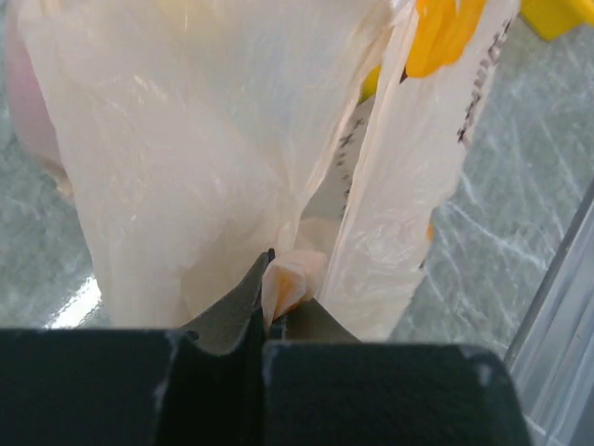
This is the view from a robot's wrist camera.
How far apart are the spot at (581,421) and the spot at (310,377) in real space, point to point, in meters? No need to be exact. Leave out the unit. Answer: 0.47
camera distance: the spot at (373,299) less than the spot at (581,421)? Answer: yes
I need to know if the spot at (310,377) is closer than 0.08 m to the camera. Answer: yes
Which is closer to where the photo was taken from, the spot at (368,208) or the spot at (287,297)? Answer: spot at (287,297)
What's the camera's distance to the spot at (18,290), in meters? No need to be exact. Leave out the unit. Answer: 0.25
Along the viewing direction, how far away is the spot at (429,279), in meters? No need to be exact. Leave out the unit. Answer: 0.35
